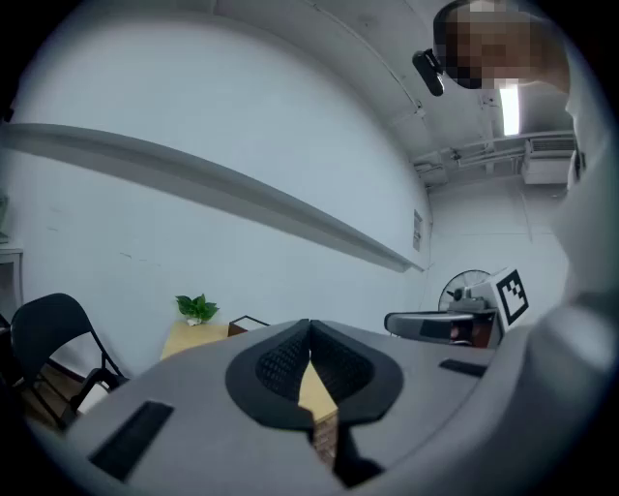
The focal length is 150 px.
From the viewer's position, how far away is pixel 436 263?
205.7cm

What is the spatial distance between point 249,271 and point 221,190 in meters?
0.47

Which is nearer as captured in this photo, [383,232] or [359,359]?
[359,359]

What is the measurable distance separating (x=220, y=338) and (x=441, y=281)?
9.608ft

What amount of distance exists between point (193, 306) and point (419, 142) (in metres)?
3.22

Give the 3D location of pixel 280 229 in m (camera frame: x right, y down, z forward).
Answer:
(-0.182, -0.114, 0.880)

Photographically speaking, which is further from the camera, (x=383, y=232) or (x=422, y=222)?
(x=422, y=222)

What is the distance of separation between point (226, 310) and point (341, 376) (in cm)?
83.1

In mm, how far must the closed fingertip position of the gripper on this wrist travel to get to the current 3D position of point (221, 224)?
769

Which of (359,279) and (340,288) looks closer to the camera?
(340,288)

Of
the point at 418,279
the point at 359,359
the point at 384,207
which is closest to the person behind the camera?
the point at 359,359

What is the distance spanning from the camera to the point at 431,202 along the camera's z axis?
2.42m

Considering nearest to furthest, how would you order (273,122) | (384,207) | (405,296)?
(273,122) < (384,207) < (405,296)

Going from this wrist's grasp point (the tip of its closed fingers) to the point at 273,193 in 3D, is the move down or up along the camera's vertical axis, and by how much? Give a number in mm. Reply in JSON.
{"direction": "up", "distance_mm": 347}

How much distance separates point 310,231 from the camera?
39.79 inches

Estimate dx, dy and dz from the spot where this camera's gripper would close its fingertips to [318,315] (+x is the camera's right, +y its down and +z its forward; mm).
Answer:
(61, 459, 936)

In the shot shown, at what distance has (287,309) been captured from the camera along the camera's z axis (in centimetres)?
90.4

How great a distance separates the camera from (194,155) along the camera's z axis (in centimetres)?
47.2

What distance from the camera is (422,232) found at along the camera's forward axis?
2054mm

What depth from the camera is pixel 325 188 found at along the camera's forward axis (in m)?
0.88

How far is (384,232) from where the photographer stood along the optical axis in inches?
50.23

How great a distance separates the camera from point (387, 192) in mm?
1363

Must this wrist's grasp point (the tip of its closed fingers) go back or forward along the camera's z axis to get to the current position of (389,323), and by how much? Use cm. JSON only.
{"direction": "forward", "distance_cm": 2.8}

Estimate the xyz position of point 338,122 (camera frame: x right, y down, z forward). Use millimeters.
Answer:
(248, -1056, 999)

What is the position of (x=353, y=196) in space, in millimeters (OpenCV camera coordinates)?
(328, -385, 1033)

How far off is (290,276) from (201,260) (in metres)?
0.52

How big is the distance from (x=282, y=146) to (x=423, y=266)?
2.60 m
